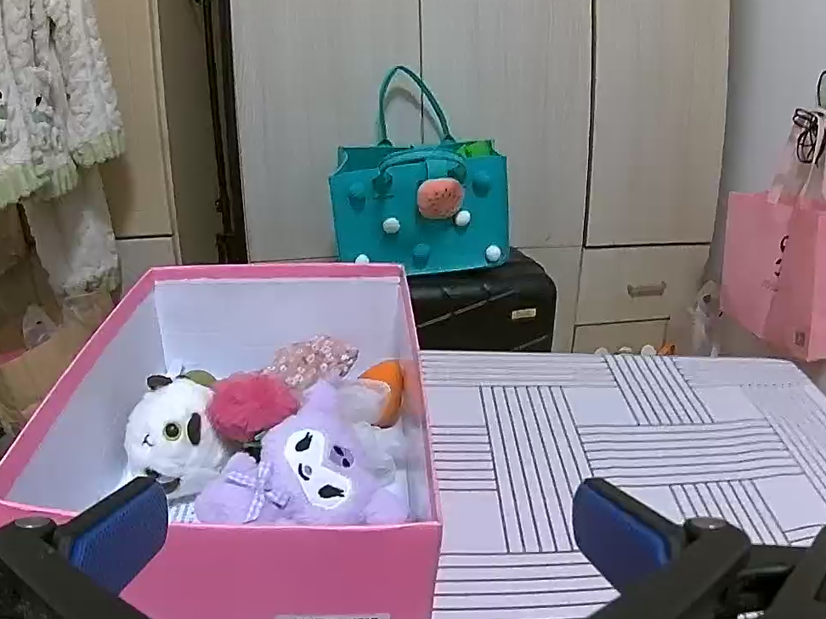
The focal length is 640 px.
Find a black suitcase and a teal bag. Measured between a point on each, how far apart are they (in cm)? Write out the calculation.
Black suitcase: pixel (495, 307), depth: about 108.5 cm
Teal bag: pixel (424, 208), depth: about 100.4 cm
Difference in the image plane: about 20.3 cm
Depth difference = 108.5 - 100.4 = 8.1 cm
Straight-line distance = sqrt(difference in the image plane^2 + depth difference^2) = sqrt(20.3^2 + 8.1^2) = 21.9 cm
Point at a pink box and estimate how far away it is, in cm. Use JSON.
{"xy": [221, 588], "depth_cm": 24.8}
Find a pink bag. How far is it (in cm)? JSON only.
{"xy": [778, 288], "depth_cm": 97.0}
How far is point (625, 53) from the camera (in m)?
1.114
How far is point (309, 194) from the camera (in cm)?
119.4
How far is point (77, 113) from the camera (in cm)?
103.1
